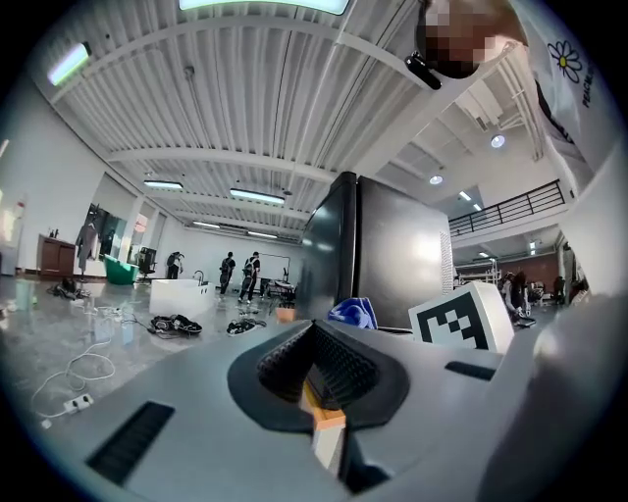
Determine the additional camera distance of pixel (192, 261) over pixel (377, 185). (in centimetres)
396 cm

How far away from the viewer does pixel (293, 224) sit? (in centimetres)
480 cm

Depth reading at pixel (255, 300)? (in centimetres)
424 cm

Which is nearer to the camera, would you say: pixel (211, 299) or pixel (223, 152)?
Pixel (223, 152)

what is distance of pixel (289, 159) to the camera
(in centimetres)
234 cm

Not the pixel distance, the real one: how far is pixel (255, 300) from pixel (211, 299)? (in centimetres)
142 cm

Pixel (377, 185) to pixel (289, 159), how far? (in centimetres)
252 cm

